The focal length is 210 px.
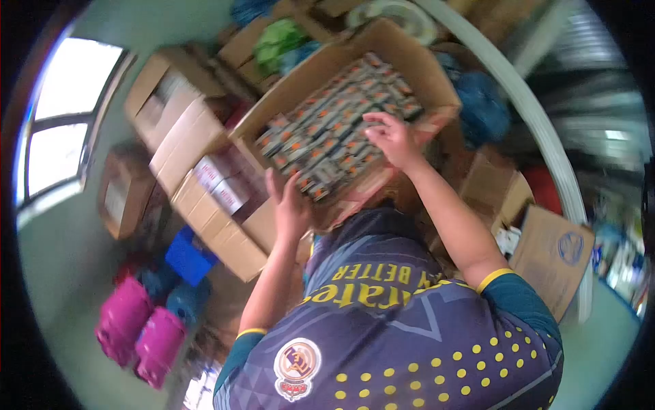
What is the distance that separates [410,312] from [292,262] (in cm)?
32.4

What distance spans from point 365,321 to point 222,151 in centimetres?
63.5

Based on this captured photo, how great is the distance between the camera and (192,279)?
107.1cm

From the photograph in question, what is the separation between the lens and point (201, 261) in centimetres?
102.5

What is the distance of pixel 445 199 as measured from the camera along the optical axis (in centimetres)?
37.0

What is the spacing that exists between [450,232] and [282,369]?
1.202 ft

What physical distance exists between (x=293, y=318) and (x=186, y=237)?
1160 millimetres

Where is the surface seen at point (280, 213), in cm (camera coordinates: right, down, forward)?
(-13.8, 0.6, 48.2)

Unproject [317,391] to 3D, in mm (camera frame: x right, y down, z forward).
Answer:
(-21, 175, 147)

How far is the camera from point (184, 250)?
104.3cm

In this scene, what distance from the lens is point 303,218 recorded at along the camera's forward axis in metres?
0.495

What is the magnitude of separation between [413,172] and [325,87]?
46.7 centimetres

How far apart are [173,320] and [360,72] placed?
1.929 meters

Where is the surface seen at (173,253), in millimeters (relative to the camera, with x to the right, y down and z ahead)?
(-1124, 290, 1080)

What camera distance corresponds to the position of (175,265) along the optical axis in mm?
1110

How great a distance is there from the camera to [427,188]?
383 mm

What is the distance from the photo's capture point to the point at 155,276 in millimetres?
1168

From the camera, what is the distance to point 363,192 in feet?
1.750
